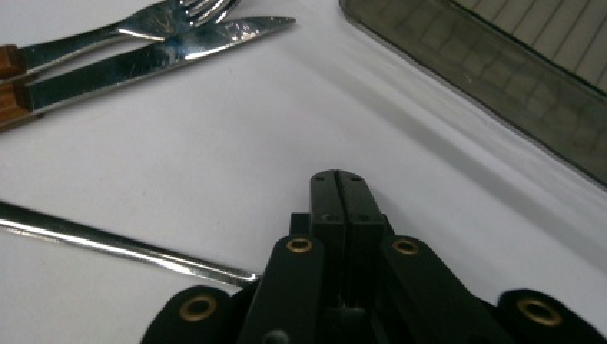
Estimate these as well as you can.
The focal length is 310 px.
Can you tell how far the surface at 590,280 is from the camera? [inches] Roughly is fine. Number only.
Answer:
4
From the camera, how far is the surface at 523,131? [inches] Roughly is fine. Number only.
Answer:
5
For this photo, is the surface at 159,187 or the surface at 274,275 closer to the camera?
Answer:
surface at 274,275
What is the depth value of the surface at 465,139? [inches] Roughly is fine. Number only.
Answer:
5
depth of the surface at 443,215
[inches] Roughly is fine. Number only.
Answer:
4
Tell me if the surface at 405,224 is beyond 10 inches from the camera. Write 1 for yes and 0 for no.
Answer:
0
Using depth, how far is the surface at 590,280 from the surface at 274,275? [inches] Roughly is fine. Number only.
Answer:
5
